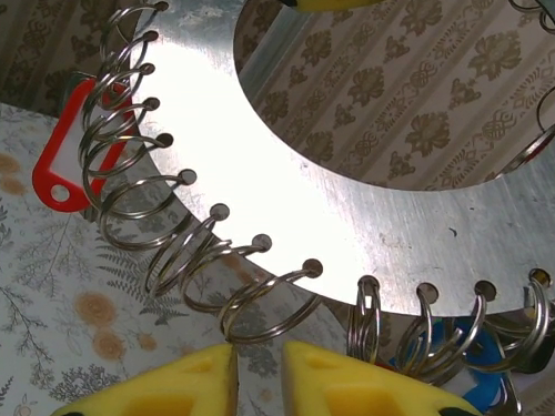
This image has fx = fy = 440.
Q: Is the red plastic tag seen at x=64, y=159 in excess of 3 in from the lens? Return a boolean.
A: true
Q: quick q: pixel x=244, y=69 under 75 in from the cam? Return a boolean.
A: true
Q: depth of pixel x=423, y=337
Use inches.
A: 3.5 in
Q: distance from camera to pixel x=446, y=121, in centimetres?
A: 64.6 cm
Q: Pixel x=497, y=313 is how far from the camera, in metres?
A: 0.088 m
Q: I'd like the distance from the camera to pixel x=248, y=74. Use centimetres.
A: 86.8 cm
